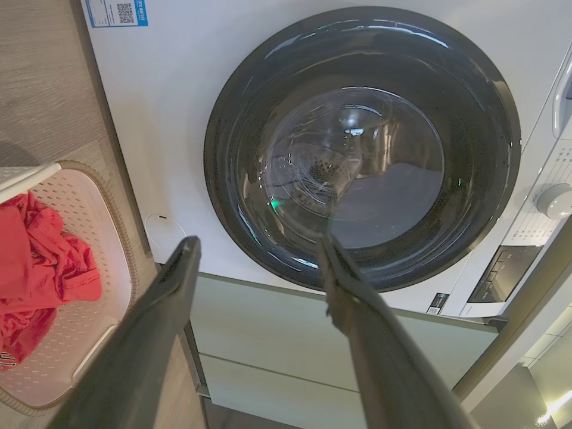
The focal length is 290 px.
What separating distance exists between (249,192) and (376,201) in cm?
22.6

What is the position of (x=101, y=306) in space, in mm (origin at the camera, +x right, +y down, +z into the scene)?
(-308, 154, 468)

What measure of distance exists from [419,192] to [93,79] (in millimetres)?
611

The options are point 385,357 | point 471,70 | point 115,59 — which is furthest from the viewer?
point 115,59

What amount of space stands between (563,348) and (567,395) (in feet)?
0.665

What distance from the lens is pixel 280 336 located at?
0.831m

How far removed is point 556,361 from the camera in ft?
4.639

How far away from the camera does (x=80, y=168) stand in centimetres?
34.9

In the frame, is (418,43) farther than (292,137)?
No

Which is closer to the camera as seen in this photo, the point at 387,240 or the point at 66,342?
the point at 66,342

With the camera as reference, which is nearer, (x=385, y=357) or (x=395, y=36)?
(x=385, y=357)

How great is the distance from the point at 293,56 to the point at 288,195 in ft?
0.795

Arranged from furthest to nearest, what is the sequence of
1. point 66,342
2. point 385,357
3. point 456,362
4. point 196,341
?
point 196,341 → point 456,362 → point 66,342 → point 385,357

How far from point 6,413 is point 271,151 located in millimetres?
611

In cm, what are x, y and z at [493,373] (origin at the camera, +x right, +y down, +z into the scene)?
(47.7, 36.6, 69.4)

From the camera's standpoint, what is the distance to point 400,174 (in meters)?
0.490

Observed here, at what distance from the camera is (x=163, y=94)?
47.9 cm

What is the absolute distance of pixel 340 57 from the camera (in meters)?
0.387

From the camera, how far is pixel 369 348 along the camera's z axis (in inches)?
2.78

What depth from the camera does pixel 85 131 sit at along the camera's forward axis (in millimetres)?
508

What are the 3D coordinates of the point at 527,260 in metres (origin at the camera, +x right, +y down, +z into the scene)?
(0.410, 0.078, 0.515)

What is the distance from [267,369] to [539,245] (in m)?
0.812

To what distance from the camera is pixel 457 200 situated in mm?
454
